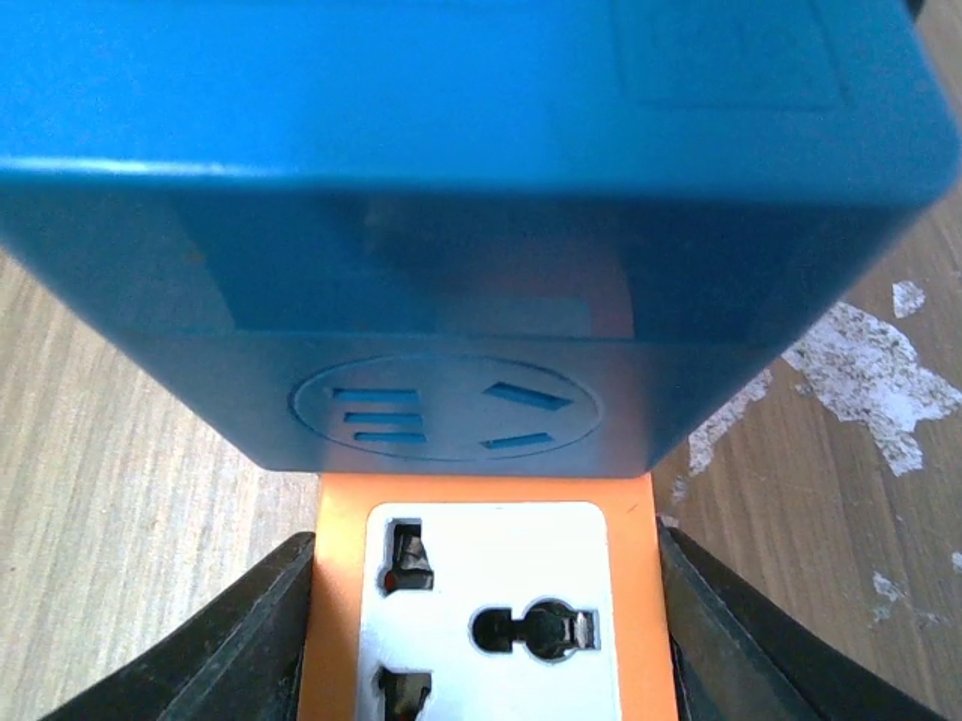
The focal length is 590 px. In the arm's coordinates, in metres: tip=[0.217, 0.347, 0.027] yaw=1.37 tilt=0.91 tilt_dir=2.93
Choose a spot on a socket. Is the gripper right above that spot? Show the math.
Socket: at (489, 604)
Spot straight below the gripper: (486, 564)
Offset right in the image ≈ 0.000 m
Offset up in the image ≈ -0.007 m
Image right, in the arm's axes = (cos(yaw), sin(yaw)) = (cos(1.37), sin(1.37)) = (0.199, 0.980)
Image up, in the arm's axes = (-sin(yaw), cos(yaw)) = (-0.980, 0.199)
Move = offset right * image right + offset up * image up = 0.000 * (0.199, 0.980) + (-0.007) * (-0.980, 0.199) = (0.007, -0.001) m
Goal = tip + move = (0.217, 0.347) + (0.007, -0.001) = (0.224, 0.346) m
Length of the move = sqrt(0.007^2 + (-0.001)^2) = 0.007 m
Lined up (within 0.02 m)? 0.007 < 0.02, so yes
